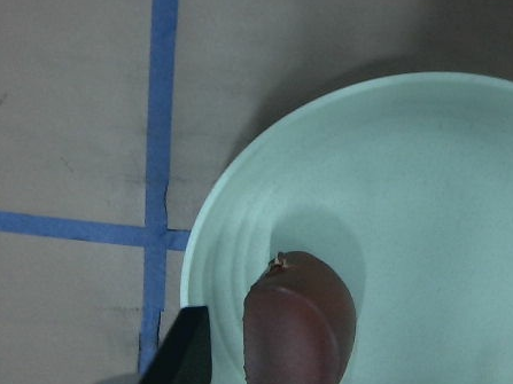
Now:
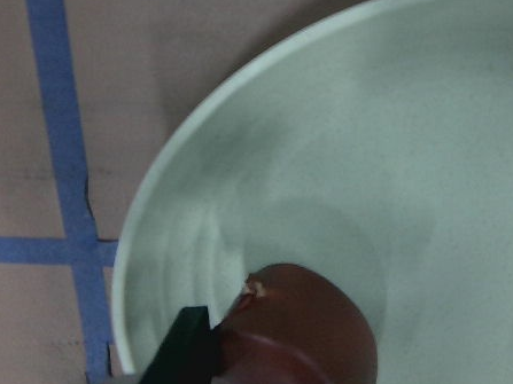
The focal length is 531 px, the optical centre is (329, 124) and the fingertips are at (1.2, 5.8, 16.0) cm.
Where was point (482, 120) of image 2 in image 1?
[435, 161]
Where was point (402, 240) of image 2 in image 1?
[378, 242]
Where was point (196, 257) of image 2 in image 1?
[237, 244]
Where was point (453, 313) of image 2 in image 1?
[412, 299]
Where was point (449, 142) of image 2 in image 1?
[413, 174]
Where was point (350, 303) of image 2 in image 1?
[342, 282]
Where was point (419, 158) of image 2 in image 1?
[393, 184]
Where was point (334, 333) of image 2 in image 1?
[329, 294]
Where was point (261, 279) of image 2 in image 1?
[285, 256]
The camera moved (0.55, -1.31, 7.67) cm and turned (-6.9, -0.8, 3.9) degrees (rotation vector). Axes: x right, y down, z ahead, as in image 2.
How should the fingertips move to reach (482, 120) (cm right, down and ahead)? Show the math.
Same point in image 1: (435, 161)
Lens distortion: small
Without the rotation = (435, 161) rotated by (6.9, 0.8, -3.9) degrees = (443, 89)
Shift in x = 443 - 482 = -39 px
Pixels from centre = 443 - 329 = 114 px
Depth = (focal length · move right - pixels from centre · move ahead) / shift = (531 · 0.55 - 114 · 7.67) / (-39) = (292.05 - 874.38) / (-39) = -582.33 / (-39) = 14.9 cm
Right of the camera = (x - centre x) · depth / focal length = (482 - 329) · 14.9 / 531 = 4.3 cm
Down from the camera = (y - centre y) · depth / focal length = (120 - 124) · 14.9 / 531 = -0.1 cm
Offset = (right, down, depth) - fingertips = (4.3, -0.1, 14.9) - (1.2, 5.8, 16.0) = (3.1, -5.9, -1.1) cm
Would closing now pinch that exact spot? no
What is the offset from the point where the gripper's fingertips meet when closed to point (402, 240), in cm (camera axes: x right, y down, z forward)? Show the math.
Same point in image 1: (378, 242)
Lens distortion: small
Without the rotation = (378, 242) rotated by (6.9, 0.8, -3.9) degrees = (390, 173)
Shift in y = 173 - 240 = -67 px
Pixels from centre = 173 - 124 = 49 px
Depth = (focal length · move down - pixels from centre · move ahead) / shift = (531 · (-1.31) - 49 · 7.67) / (-67) = (-695.61 - 375.83) / (-67) = -1071.44 / (-67) = 16.0 cm
Right of the camera = (x - centre x) · depth / focal length = (402 - 329) · 16.0 / 531 = 2.2 cm
Down from the camera = (y - centre y) · depth / focal length = (240 - 124) · 16.0 / 531 = 3.5 cm
Offset = (right, down, depth) - fingertips = (2.2, 3.5, 16.0) - (1.2, 5.8, 16.0) = (1.0, -2.3, 0.0) cm
Would closing now pinch that exact spot? no
